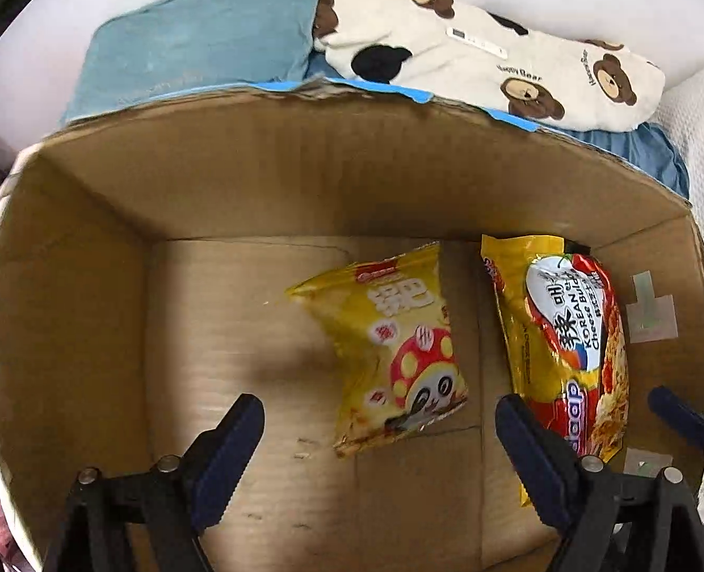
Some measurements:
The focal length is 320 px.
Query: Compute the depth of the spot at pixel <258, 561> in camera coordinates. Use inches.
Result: About 5.3 in
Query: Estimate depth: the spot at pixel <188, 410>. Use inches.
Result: About 5.8 in
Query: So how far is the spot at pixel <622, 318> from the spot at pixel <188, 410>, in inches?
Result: About 11.2 in
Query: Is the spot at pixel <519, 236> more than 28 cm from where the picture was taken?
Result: No
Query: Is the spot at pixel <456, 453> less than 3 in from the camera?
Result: No
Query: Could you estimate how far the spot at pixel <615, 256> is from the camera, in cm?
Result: About 17.8 cm
